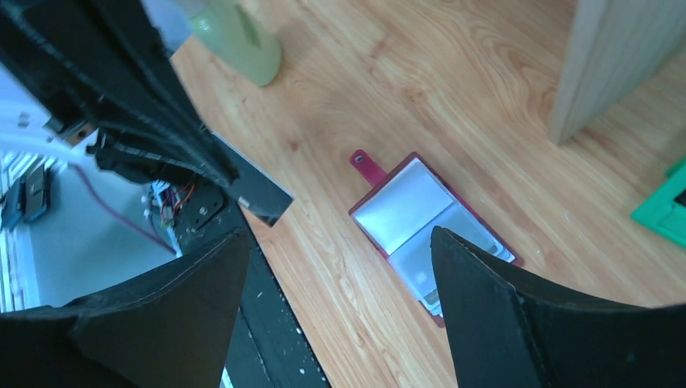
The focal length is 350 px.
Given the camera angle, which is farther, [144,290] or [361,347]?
[361,347]

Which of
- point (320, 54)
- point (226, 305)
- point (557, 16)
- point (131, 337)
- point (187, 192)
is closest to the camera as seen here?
point (131, 337)

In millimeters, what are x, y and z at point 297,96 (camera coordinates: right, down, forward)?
(-59, -135, 489)

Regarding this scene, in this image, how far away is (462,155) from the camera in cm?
37.2

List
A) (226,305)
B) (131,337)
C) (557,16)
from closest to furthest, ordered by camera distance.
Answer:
(131,337)
(226,305)
(557,16)

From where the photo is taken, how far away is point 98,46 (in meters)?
0.155

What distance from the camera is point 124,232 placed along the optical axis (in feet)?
1.920

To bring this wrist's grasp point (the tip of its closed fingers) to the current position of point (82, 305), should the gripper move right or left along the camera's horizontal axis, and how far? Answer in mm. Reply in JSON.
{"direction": "left", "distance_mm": 44}

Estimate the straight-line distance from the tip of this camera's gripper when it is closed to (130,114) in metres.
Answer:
0.138

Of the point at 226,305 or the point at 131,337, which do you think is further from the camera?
the point at 226,305

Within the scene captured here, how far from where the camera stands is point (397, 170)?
0.393 m

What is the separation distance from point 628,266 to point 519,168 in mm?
121

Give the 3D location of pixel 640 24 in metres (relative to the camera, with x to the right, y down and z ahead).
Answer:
(0.176, -0.098, 0.202)

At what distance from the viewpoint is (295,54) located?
50.8 centimetres

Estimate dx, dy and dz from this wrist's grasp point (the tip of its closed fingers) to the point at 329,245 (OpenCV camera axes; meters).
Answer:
(-0.006, 0.046, 0.268)

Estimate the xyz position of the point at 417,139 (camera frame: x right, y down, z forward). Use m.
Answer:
(0.089, -0.060, 0.398)

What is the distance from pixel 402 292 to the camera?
36.8cm

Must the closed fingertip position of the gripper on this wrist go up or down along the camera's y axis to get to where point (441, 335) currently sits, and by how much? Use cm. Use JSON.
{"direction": "down", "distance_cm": 12.5}

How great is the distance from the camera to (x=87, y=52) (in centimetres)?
15.3

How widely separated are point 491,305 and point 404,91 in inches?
14.48

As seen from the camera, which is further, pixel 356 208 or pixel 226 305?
pixel 356 208

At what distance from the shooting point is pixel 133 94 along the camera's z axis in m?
0.171

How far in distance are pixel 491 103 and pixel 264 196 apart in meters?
0.272

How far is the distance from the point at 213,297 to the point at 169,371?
0.028 metres

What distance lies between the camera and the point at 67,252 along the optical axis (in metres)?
0.644

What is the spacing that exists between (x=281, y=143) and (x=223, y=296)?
0.388m

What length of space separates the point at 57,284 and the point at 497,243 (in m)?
0.749
